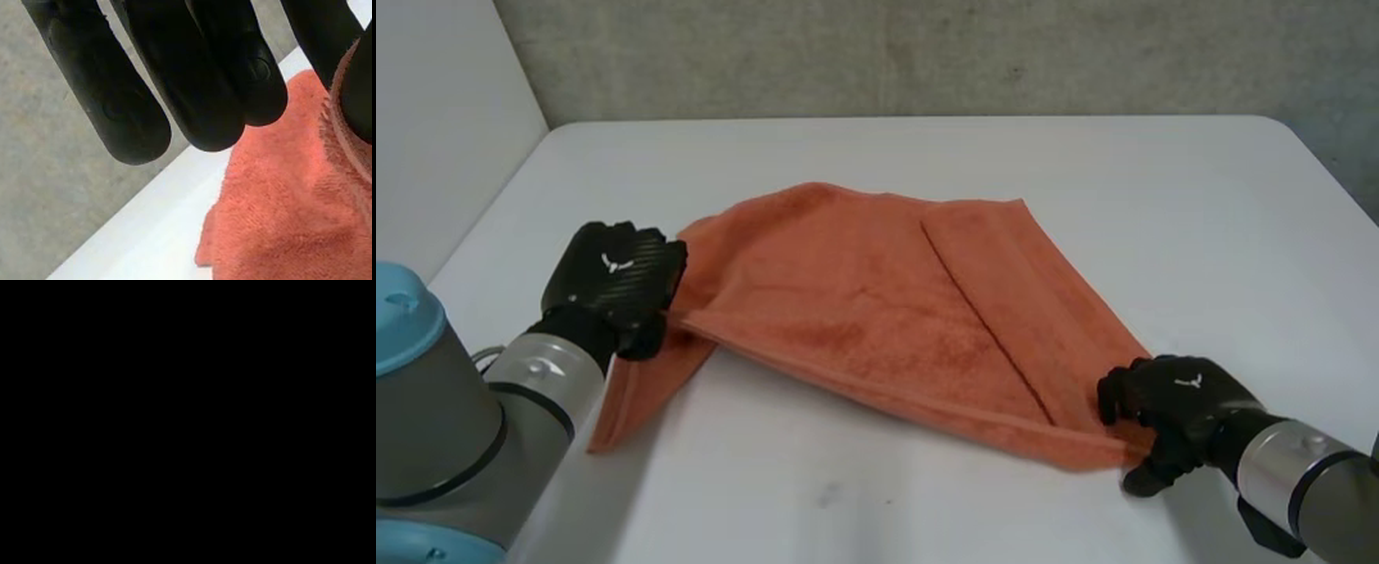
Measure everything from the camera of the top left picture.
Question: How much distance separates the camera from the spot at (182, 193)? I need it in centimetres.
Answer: Roughly 53.4 cm.

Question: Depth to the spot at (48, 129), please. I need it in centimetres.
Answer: About 65.2 cm.

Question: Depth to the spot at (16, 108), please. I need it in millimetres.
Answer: 642 mm from the camera.

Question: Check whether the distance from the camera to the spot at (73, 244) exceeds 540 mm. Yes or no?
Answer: Yes

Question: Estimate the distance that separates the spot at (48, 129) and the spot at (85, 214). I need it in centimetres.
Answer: My estimate is 11.8 cm.

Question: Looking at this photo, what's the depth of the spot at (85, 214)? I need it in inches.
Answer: The camera is 26.5 in from the spot at (85, 214).

